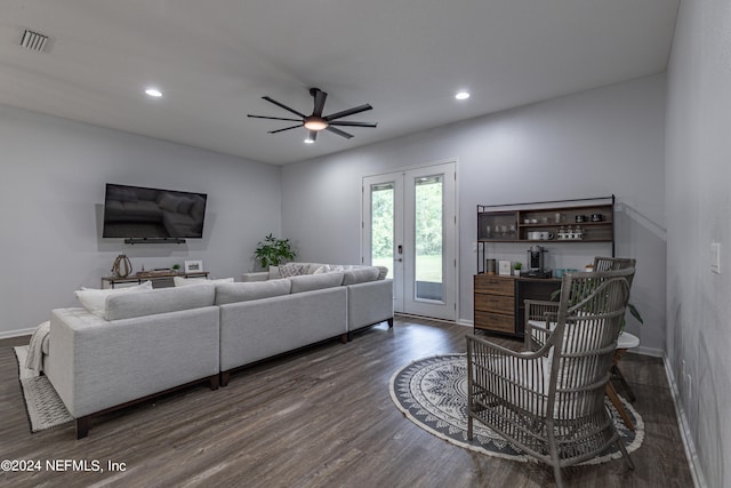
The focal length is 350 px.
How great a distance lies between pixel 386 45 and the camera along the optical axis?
313cm

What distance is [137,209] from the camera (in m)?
5.45

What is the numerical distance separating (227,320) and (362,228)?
11.9 ft

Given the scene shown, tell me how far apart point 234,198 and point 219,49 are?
4096 millimetres

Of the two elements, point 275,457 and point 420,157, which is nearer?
point 275,457

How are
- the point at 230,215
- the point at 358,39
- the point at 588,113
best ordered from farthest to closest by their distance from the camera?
the point at 230,215
the point at 588,113
the point at 358,39

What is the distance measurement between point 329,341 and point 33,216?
434cm

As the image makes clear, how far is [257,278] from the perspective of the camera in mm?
5691

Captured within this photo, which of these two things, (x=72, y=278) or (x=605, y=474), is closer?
(x=605, y=474)

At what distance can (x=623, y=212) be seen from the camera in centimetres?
384

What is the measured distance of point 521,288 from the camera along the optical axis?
4375 mm

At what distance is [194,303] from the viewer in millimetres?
2818

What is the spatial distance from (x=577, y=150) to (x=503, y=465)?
366 centimetres

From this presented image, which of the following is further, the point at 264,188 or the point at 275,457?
the point at 264,188

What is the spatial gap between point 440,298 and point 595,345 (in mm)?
3652

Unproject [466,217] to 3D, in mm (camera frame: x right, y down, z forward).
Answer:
(1452, -377, 4992)

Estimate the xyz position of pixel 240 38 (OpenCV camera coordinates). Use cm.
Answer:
(-108, -178, 301)

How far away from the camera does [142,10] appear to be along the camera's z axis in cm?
266

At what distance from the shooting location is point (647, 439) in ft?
6.97

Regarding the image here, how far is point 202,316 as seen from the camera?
9.21 ft

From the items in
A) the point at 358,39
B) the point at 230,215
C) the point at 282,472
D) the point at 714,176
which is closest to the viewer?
the point at 714,176

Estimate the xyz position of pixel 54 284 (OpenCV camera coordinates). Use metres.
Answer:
(-4.32, 0.56, 4.83)

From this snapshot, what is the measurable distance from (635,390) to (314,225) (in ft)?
18.4
